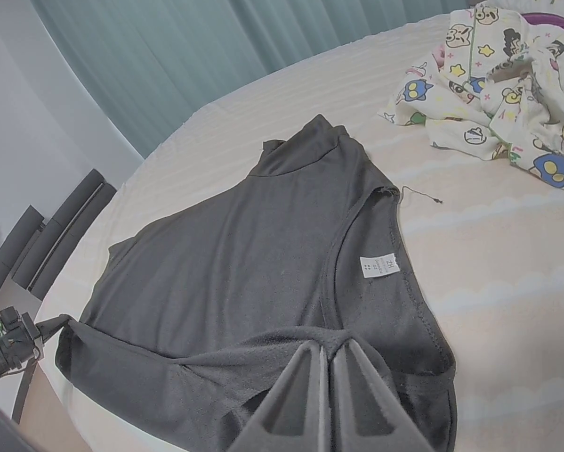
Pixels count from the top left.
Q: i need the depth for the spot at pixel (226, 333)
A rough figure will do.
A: roughly 23 centimetres
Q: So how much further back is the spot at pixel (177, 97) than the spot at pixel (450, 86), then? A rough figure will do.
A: roughly 156 centimetres
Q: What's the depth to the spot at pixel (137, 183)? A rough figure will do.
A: roughly 93 centimetres
